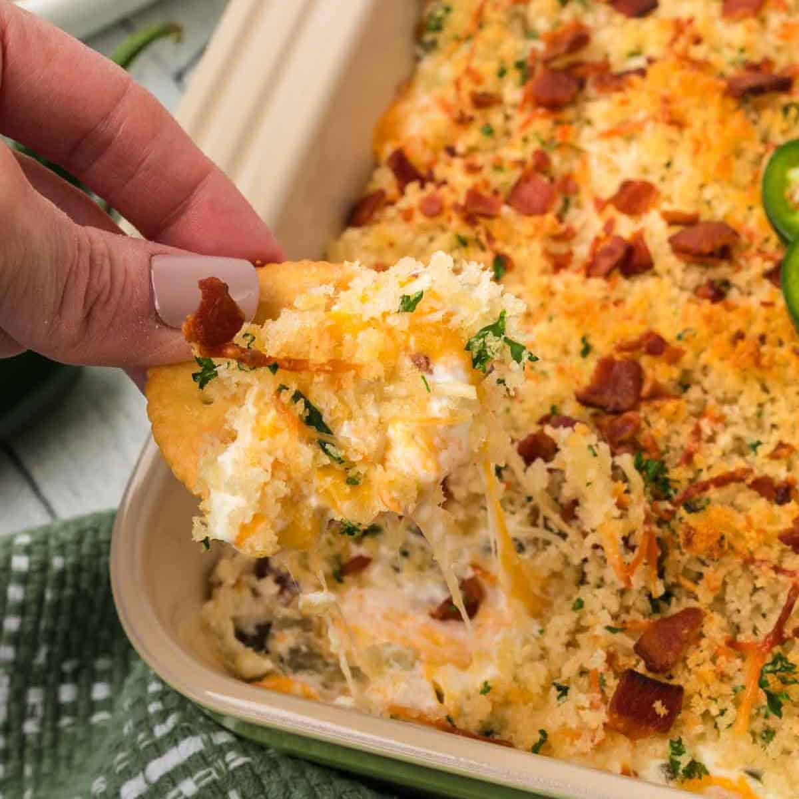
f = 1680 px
Q1. Please tell me whether the chopped parsley at pixel (x=493, y=345) or the bacon bit at pixel (x=714, y=483) is farther from the camera.
A1. bacon bit

Q2. distance camera the round cracker at pixel (x=184, y=396)
Measure in inches. Digits only.
A2. 8

